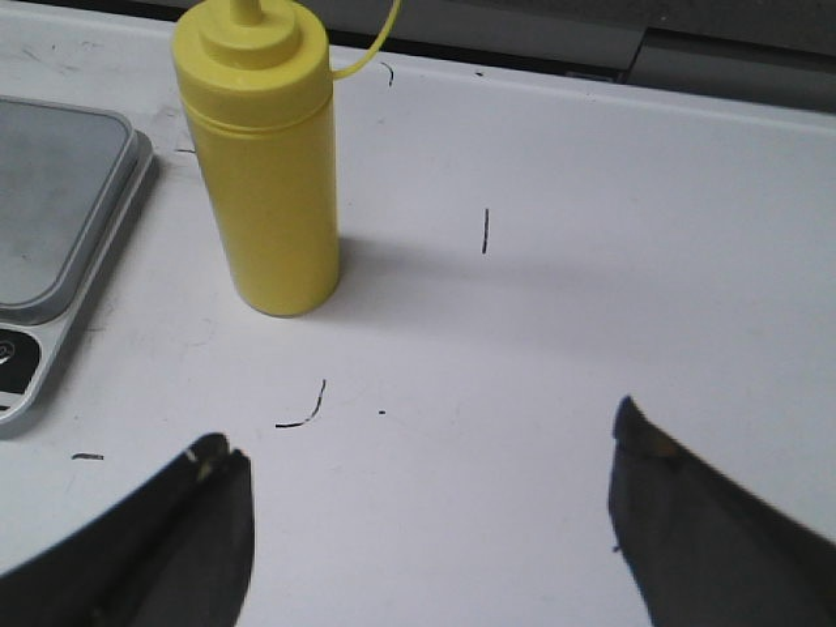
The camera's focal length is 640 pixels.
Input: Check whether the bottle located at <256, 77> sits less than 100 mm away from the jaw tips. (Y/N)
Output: N
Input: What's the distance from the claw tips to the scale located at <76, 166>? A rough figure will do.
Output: Distance is 13 in.
